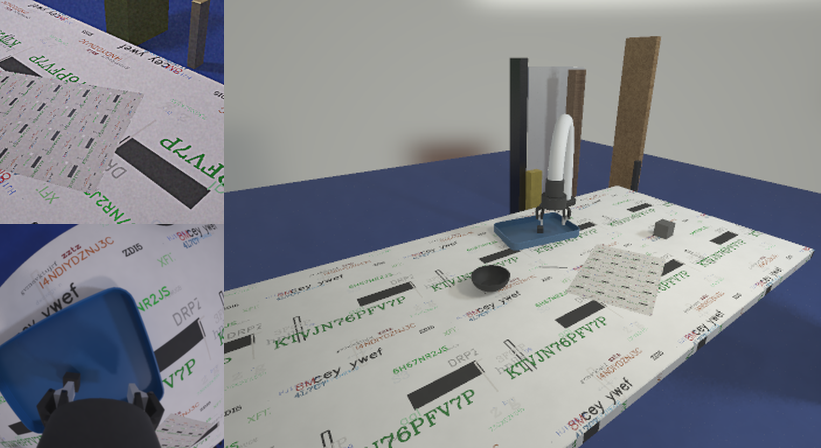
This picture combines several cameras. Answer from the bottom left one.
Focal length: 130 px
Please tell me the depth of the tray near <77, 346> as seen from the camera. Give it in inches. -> 7 inches
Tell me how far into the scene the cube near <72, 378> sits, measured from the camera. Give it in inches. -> 6 inches
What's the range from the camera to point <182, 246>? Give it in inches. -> 6 inches
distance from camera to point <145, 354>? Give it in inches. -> 7 inches
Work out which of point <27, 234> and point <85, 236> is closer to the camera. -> Point <85, 236>
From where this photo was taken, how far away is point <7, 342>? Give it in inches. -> 5 inches
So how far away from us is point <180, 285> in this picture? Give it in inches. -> 7 inches
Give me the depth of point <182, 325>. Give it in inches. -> 7 inches
